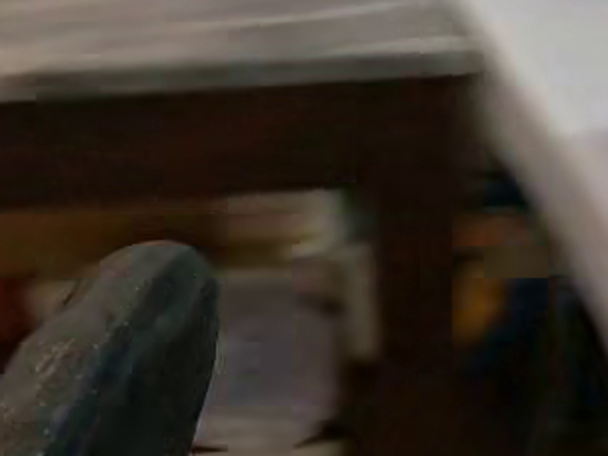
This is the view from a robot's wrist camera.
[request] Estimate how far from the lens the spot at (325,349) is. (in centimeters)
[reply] It's roughly 94.1 centimeters from the lens.
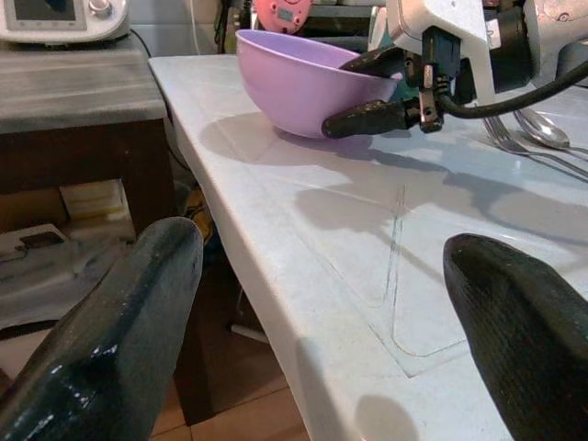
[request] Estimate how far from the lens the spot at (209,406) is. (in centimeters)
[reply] It's roughly 82.6 centimeters from the lens.
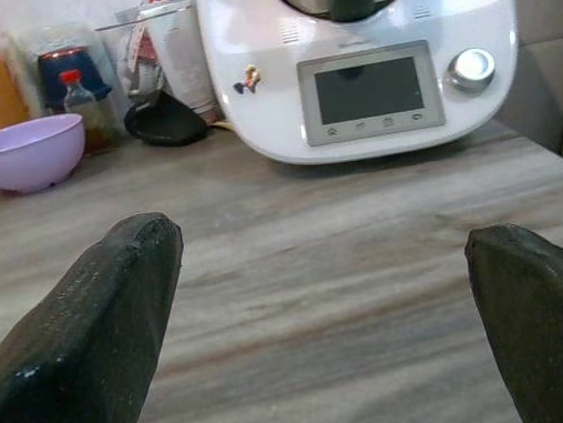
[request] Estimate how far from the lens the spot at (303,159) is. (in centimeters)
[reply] It's roughly 39.4 centimeters from the lens.
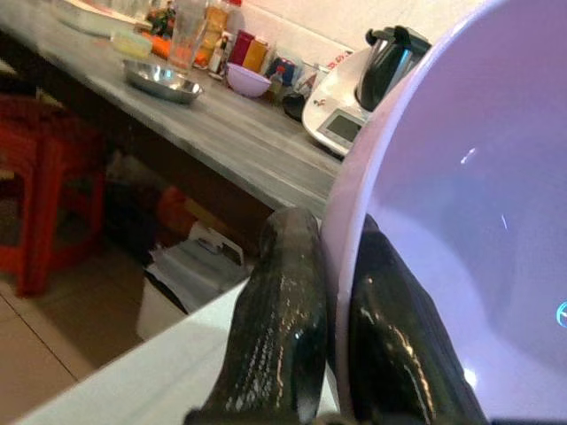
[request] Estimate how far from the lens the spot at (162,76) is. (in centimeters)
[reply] It's roughly 73.6 centimeters from the lens.
